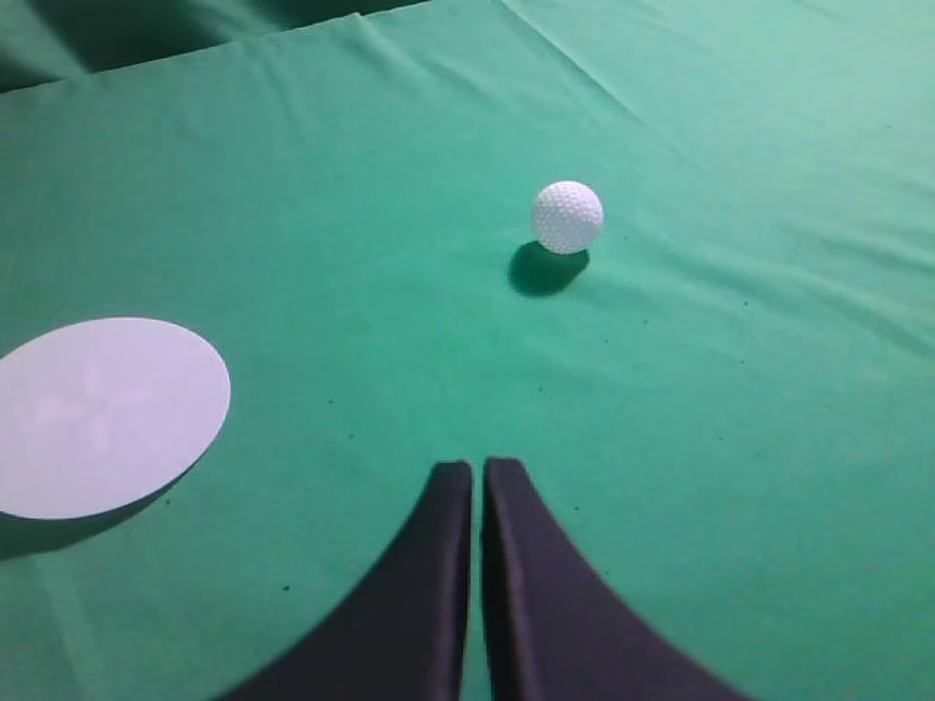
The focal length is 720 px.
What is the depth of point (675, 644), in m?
0.253
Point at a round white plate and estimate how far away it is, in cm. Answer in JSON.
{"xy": [114, 405], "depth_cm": 33.9}
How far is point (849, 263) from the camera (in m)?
0.385
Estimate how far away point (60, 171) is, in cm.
50.4
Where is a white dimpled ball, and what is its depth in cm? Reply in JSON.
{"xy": [566, 208], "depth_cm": 37.8}
